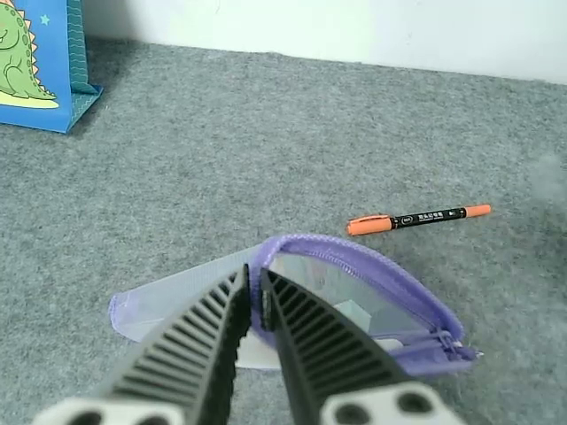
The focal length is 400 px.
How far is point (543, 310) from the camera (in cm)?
30.3
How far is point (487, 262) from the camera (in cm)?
31.5
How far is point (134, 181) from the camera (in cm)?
31.2
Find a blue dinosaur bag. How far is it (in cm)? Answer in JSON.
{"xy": [46, 90], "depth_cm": 30.9}
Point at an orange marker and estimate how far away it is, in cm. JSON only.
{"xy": [373, 223], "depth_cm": 30.0}
